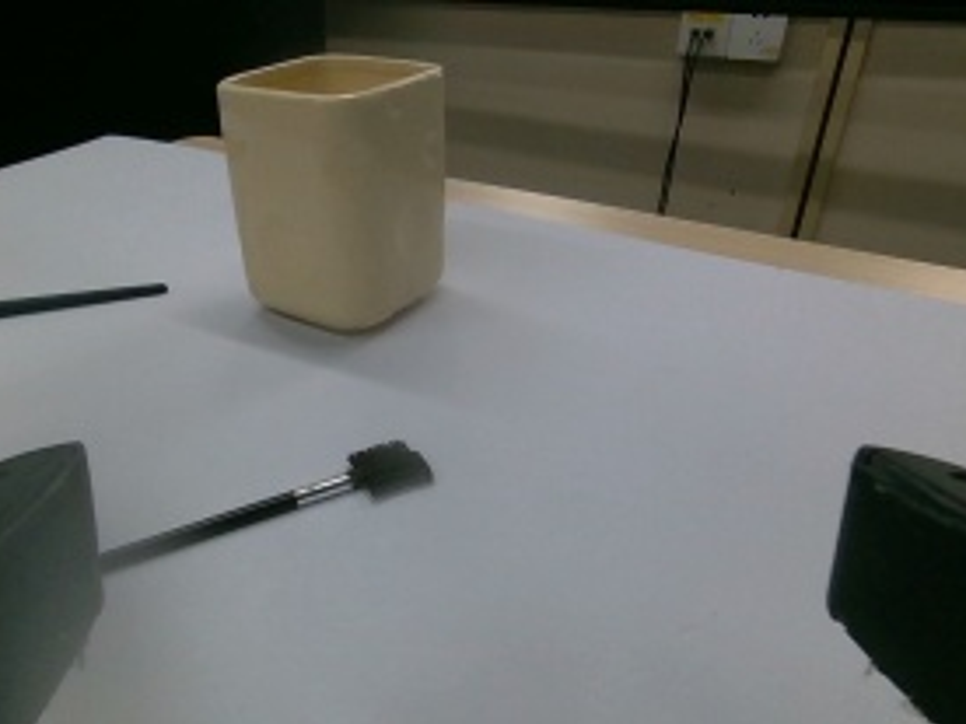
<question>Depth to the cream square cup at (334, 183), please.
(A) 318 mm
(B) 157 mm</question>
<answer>A</answer>
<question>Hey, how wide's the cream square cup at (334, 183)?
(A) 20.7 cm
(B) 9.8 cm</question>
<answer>B</answer>
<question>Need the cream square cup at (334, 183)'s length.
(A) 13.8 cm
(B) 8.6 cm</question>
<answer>A</answer>
